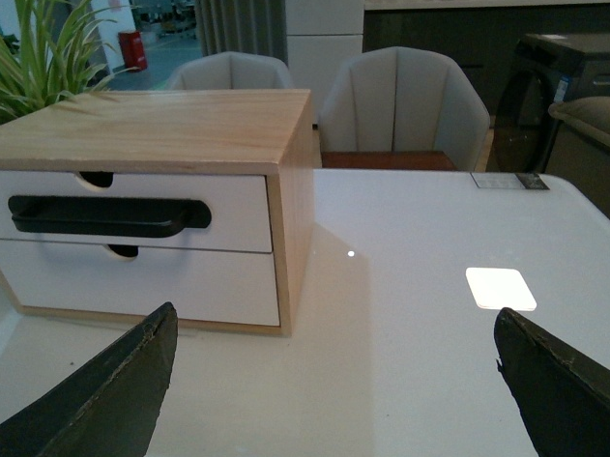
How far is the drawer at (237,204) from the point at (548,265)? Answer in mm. 469 mm.
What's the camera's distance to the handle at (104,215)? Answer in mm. 343 mm.
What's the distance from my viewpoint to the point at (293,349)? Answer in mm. 429 mm.
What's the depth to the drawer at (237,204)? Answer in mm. 344 mm.
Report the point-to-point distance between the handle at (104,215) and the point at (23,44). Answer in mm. 457 mm.
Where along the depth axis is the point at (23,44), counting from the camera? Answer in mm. 598 mm.
